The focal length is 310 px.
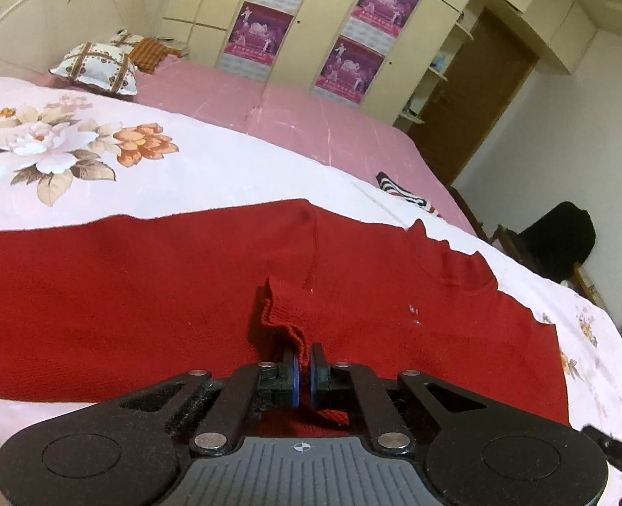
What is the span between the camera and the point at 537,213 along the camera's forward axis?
208.7 cm

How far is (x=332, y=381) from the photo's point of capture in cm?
10.1

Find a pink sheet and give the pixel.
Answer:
(302, 111)

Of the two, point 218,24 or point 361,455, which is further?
point 218,24

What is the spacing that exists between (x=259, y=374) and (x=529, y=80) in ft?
11.184

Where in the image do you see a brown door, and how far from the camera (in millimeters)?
(481, 90), 2206 millimeters

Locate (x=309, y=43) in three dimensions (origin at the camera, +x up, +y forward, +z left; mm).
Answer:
(1515, 1866, -4)

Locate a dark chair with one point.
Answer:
(562, 237)

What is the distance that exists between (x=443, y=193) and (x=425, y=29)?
4.851 feet

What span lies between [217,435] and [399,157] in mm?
1420

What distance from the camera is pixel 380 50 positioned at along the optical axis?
187.6 cm

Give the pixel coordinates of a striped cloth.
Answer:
(402, 191)

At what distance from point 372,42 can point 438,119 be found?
3.182ft

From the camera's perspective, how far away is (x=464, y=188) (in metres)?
3.129

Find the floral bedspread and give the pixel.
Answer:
[184, 183]

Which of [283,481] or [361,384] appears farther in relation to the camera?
[361,384]

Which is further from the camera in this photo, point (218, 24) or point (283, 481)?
point (218, 24)

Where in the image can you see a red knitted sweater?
(134, 287)

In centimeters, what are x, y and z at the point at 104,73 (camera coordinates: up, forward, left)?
(63.5, 75.4, 69.6)

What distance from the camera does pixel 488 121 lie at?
2.384m

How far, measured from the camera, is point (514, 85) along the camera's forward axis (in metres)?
2.110

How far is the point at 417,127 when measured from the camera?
249.4 cm

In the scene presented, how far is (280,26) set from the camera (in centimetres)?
177.3
